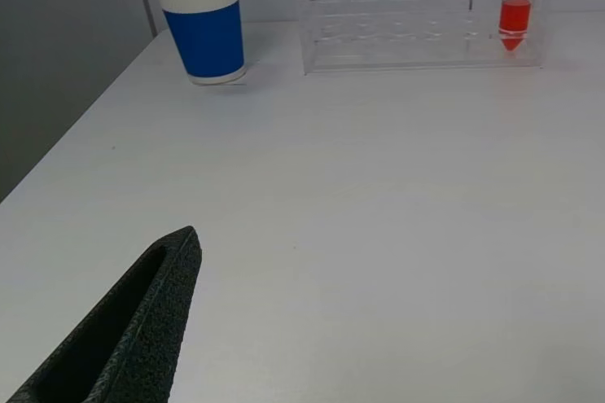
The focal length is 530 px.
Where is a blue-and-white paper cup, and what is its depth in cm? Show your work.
Position in the image: (201, 5)
Endpoints: (169, 28), (240, 22)
Apparent span = √((240 − 169)² + (28 − 22)²) = 71 px
Real span ≈ 6.5 cm
Depth = focal length × real span ÷ apparent span = 530 × 6.5 ÷ 71 = 48.5 cm
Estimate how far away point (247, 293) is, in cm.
29.7
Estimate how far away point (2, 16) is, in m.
0.757
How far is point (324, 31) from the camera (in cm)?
54.3
